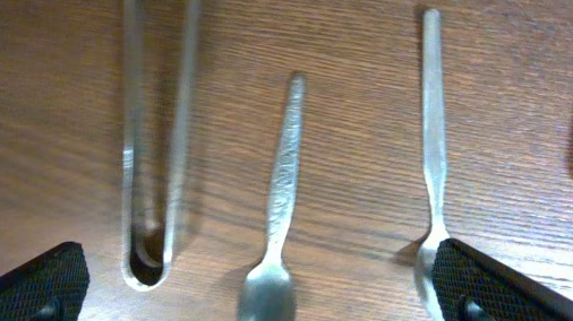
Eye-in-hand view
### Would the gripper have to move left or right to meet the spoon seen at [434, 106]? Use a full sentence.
To center on the spoon seen at [434, 106], the arm must translate right.

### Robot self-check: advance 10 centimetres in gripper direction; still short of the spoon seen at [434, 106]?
No.

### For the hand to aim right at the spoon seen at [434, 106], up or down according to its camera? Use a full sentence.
As shown by the wrist cam, the gripper reaches the spoon seen at [434, 106] in aim by moving up.

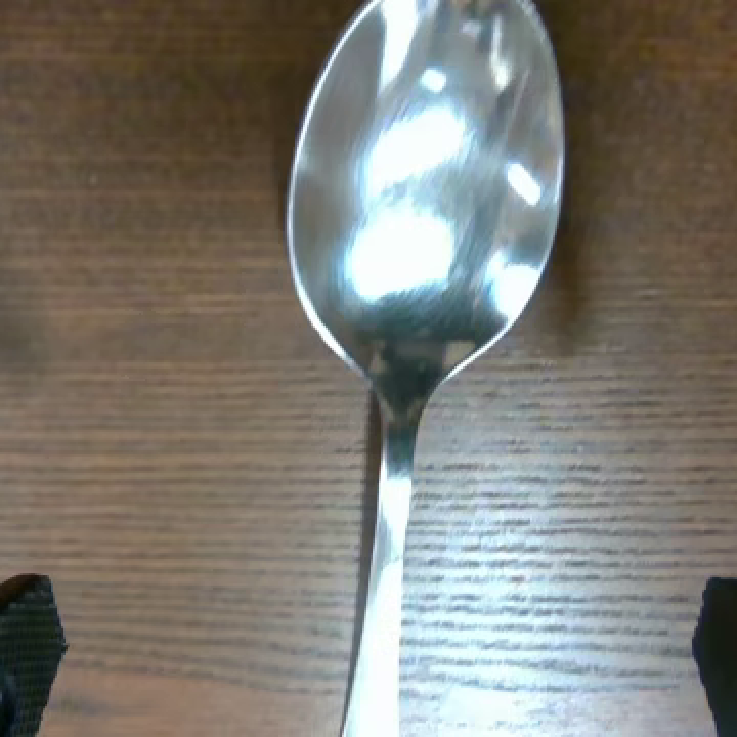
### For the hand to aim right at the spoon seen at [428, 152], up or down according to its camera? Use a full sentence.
As shown by the wrist cam, the gripper reaches the spoon seen at [428, 152] in aim by moving up.

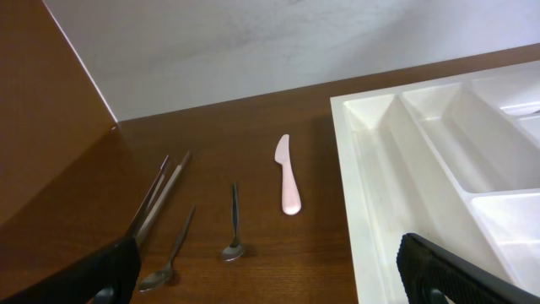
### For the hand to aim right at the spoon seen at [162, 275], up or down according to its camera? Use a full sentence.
As shown by the wrist cam, the gripper reaches the spoon seen at [162, 275] in aim by moving down.

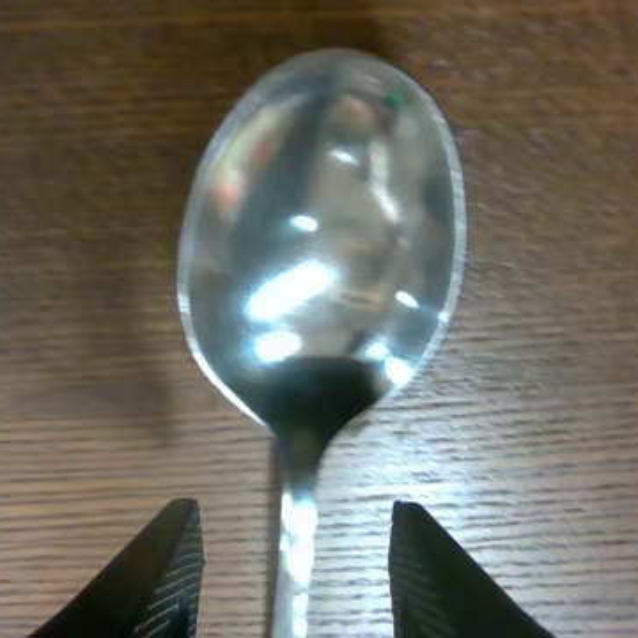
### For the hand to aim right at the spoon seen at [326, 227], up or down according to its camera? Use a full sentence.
As shown by the wrist cam, the gripper reaches the spoon seen at [326, 227] in aim by moving up.

